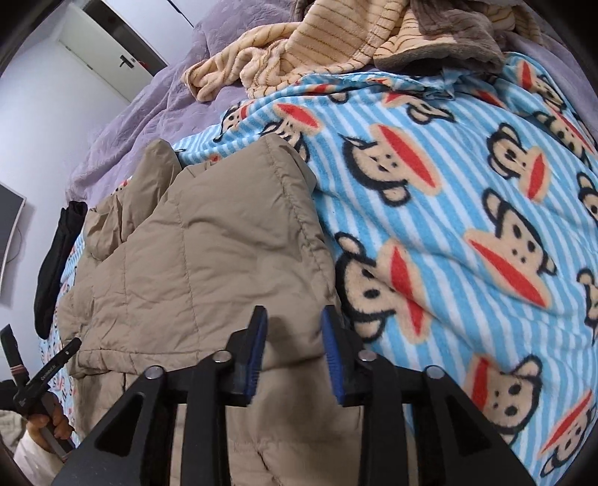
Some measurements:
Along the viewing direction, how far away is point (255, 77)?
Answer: 27.0 centimeters
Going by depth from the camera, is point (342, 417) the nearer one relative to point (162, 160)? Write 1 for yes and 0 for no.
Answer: 1
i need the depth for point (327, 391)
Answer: 11.4 centimeters
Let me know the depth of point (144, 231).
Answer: 20.7 centimeters
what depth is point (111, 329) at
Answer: 17.7 centimeters
